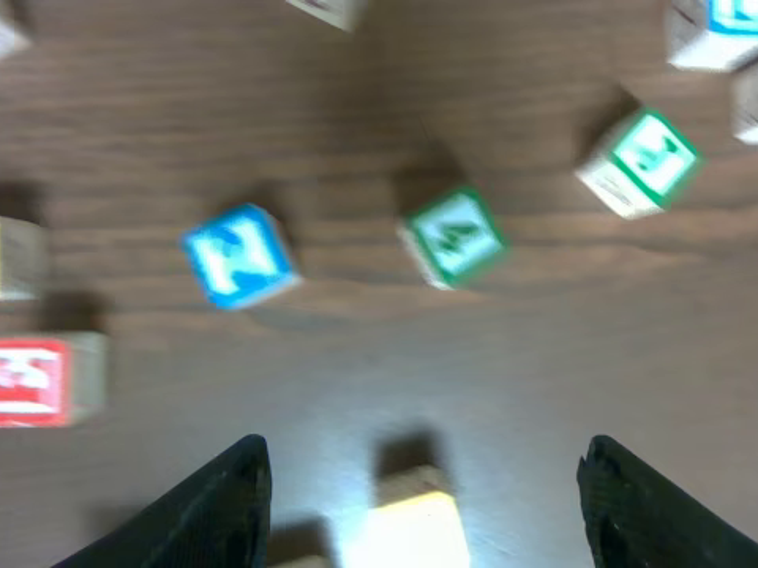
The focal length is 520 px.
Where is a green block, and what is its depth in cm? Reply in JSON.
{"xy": [452, 235], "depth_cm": 20.0}
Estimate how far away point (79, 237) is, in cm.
21.0
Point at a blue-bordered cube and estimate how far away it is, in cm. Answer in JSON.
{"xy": [237, 251], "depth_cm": 18.8}
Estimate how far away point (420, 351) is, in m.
0.226
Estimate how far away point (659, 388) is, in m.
0.238
